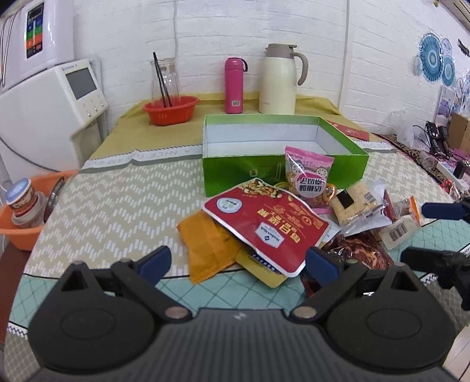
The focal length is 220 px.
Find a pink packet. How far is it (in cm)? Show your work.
Pixel: (308, 173)
Edges: (286, 179), (326, 181)
Apparent size = √((326 − 286)² + (181 − 179)²) = 40 px
Actual size ≈ 5.7 cm
Depth = focal length × actual size / apparent size = 220 × 5.7 / 40 = 31.4 cm
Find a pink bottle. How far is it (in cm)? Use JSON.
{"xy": [233, 85], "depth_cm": 67.1}
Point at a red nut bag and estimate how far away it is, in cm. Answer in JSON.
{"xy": [264, 226], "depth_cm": 23.0}
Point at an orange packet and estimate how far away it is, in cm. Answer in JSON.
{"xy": [206, 244], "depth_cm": 22.9}
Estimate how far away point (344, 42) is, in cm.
67.2
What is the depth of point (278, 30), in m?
0.63
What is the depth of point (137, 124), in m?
0.64
